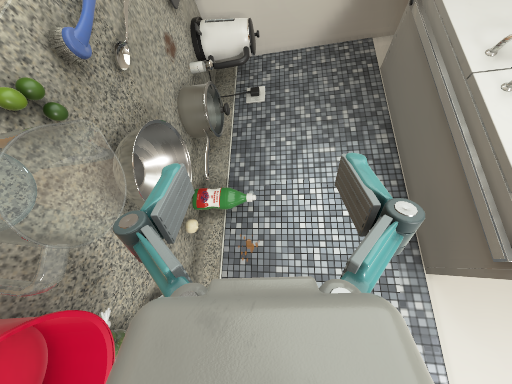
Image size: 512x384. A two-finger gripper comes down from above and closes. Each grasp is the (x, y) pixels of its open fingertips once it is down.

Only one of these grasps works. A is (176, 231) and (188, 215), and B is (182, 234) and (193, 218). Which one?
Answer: B

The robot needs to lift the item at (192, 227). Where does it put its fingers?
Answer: [[186, 237], [190, 215]]

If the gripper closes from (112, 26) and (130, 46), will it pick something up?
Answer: Yes

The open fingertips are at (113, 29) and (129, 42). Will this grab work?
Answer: Yes

